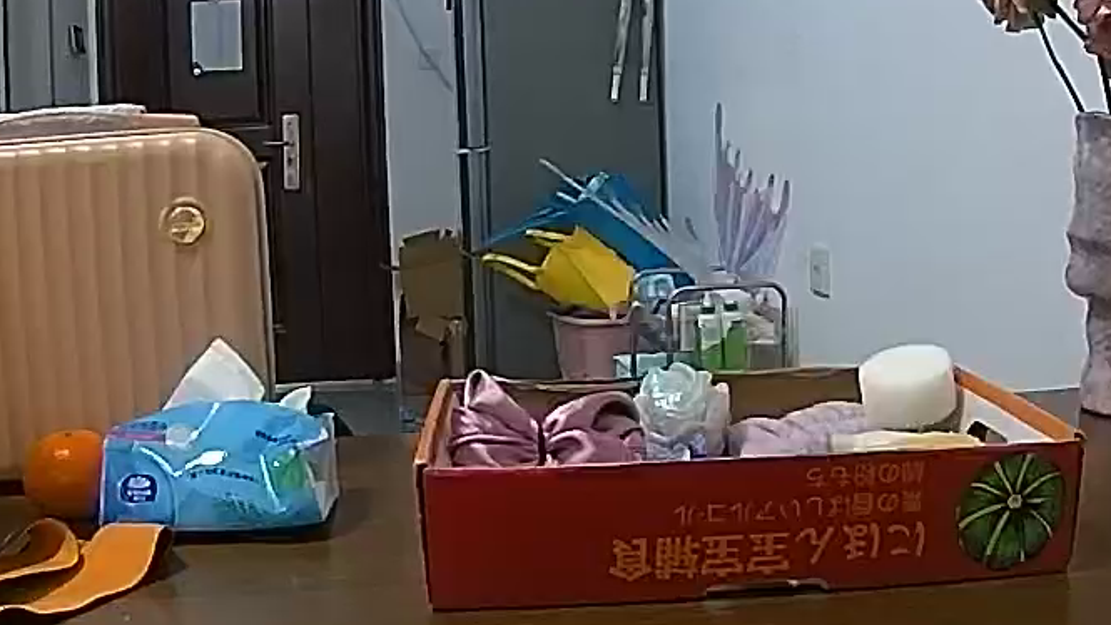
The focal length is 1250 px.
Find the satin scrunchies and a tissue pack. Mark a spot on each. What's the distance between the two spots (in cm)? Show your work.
Satin scrunchies: pixel (558, 431), depth ~ 65.4 cm
Tissue pack: pixel (219, 467), depth ~ 69.1 cm
Difference across the image ~ 19.0 cm
Depth difference = 69.1 - 65.4 = 3.7 cm
Straight-line distance = sqrt(difference across the image**2 + depth difference**2) = sqrt(19.0**2 + 3.7**2) = 19.4 cm
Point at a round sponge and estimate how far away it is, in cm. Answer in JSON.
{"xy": [909, 383], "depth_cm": 71.2}
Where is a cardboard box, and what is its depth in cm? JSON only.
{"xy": [750, 545], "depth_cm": 56.8}
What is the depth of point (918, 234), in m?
1.818
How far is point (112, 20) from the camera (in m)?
4.793
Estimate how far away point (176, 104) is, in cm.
487.0
